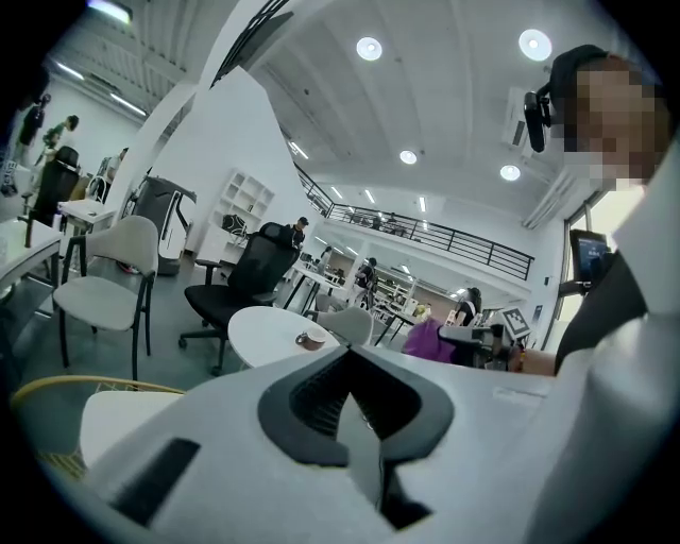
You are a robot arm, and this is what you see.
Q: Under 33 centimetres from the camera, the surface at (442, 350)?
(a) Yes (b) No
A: (a)
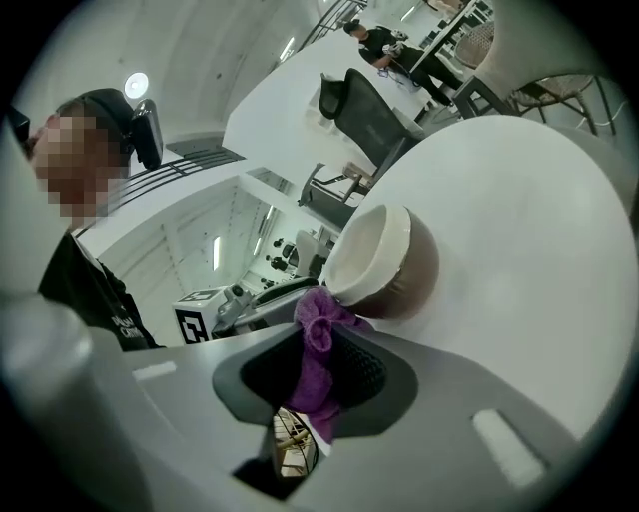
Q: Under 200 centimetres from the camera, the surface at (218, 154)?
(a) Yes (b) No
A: (b)
